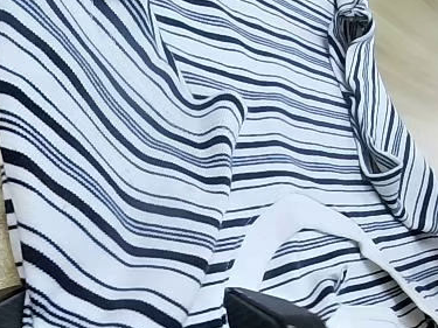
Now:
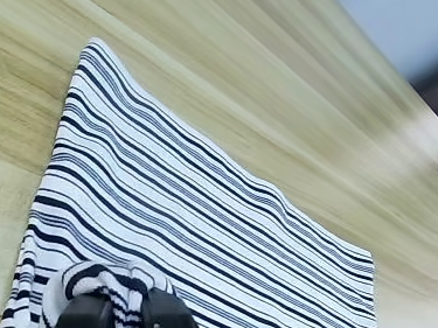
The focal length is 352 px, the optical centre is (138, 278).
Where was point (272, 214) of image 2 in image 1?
out of view
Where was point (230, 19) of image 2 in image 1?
out of view
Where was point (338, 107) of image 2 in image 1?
out of view
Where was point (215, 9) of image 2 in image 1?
out of view
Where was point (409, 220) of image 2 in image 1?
out of view
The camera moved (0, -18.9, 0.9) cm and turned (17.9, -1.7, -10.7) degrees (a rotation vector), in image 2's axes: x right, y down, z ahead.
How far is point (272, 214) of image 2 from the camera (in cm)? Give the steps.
Match in image 1: out of view, so can't triangulate
Depth by eye ≈ 27.0 cm
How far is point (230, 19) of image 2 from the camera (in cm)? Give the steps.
Match in image 1: out of view, so can't triangulate
Depth by eye ≈ 35.8 cm
